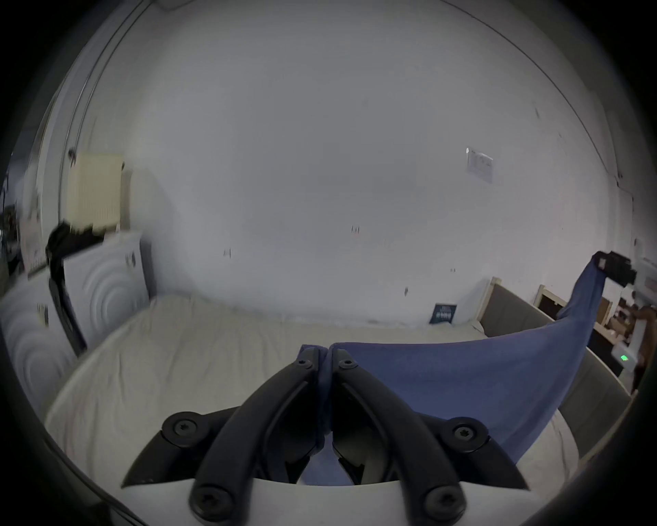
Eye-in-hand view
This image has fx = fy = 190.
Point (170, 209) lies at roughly 0.878m from the camera.
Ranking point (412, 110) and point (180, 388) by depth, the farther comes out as point (412, 110).
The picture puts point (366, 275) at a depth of 0.990m.
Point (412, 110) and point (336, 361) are 1.131m apart.
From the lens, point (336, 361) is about 0.090m away.
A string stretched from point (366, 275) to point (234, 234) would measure 0.714m.
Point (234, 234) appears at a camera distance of 0.927m.
